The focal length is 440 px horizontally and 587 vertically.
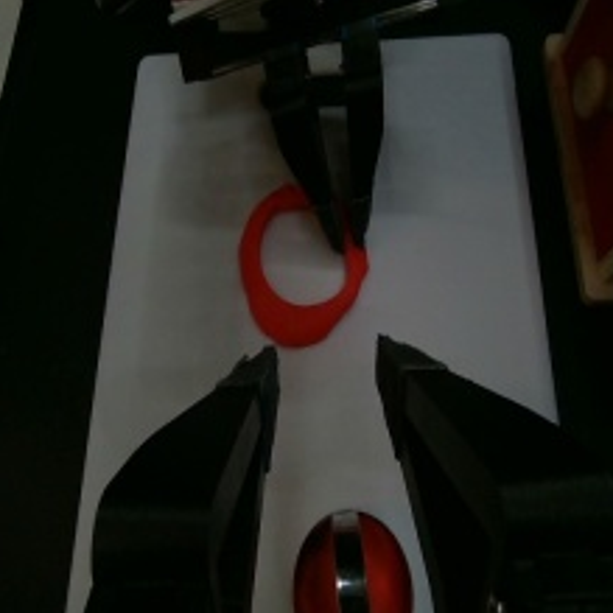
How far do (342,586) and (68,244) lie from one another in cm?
22.2

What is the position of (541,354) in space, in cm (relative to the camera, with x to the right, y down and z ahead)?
(12.6, 1.9, 23.4)

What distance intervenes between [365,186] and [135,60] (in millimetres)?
181

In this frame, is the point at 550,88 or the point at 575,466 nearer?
the point at 575,466

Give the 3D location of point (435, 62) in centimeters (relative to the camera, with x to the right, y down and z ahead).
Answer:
(8.3, -11.8, 28.2)

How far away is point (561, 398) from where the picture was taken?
228mm

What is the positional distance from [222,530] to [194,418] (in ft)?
0.08

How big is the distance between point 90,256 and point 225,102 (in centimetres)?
11.2

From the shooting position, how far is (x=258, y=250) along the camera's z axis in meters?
0.26

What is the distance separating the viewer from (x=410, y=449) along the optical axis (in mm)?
120

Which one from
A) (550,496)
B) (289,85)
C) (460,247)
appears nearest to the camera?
(550,496)

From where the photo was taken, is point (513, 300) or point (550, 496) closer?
point (550, 496)

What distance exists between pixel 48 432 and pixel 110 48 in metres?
0.20

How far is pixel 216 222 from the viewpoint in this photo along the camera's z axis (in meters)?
0.27

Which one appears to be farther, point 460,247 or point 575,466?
point 460,247

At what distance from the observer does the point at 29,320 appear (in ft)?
0.85

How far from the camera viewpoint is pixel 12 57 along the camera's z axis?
30.7 centimetres

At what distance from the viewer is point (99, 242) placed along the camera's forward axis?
0.27 metres

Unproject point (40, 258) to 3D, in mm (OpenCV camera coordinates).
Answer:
(-164, -22, 268)

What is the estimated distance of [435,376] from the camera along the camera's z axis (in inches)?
4.36

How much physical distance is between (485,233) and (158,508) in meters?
0.23

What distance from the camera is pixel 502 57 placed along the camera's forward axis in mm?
279

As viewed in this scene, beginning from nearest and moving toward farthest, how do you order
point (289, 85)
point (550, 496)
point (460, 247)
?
point (550, 496) → point (289, 85) → point (460, 247)
